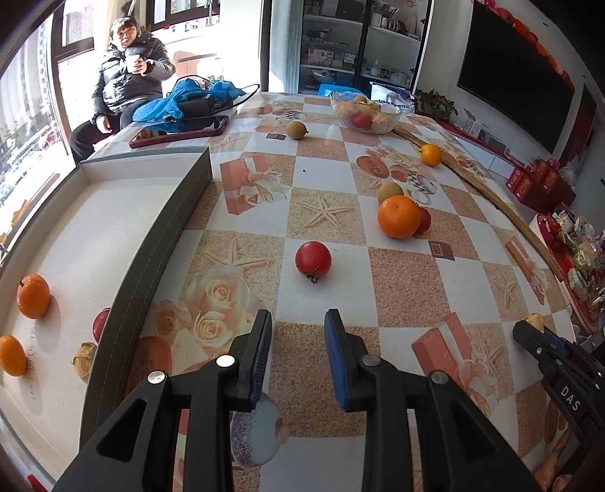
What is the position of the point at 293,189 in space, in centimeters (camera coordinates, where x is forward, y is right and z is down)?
(21.0, -0.3, -6.4)

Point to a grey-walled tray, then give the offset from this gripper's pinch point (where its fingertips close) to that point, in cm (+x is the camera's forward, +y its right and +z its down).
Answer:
[166,231], offset (1.2, -9.0, -5.4)

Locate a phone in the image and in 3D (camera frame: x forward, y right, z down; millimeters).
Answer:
[177, 132], at (285, -182, -193)

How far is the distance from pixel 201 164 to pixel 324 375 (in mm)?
187

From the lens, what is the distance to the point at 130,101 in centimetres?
79.4

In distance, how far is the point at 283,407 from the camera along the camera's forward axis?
0.102 metres

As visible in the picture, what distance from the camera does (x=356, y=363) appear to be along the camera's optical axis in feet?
0.250

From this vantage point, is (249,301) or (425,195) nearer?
(249,301)

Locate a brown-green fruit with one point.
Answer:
(389, 191)

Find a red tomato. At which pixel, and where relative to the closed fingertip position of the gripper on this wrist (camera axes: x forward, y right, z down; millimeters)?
(313, 259), offset (9, 10, -34)

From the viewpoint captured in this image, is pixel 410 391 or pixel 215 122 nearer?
pixel 410 391

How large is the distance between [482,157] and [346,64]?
5.064 feet

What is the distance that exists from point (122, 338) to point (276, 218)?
14.2 cm

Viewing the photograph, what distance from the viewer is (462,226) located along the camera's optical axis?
0.205m

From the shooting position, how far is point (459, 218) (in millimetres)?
213

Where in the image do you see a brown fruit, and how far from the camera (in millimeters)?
(296,129), 270 millimeters

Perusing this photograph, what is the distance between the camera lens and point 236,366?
0.073 metres

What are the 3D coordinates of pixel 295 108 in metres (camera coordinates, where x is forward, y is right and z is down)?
(0.385, -0.002, -0.292)

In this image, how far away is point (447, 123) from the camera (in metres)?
1.545

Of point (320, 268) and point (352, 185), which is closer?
point (320, 268)

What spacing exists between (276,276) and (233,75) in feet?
4.441

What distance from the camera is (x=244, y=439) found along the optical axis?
8.9cm
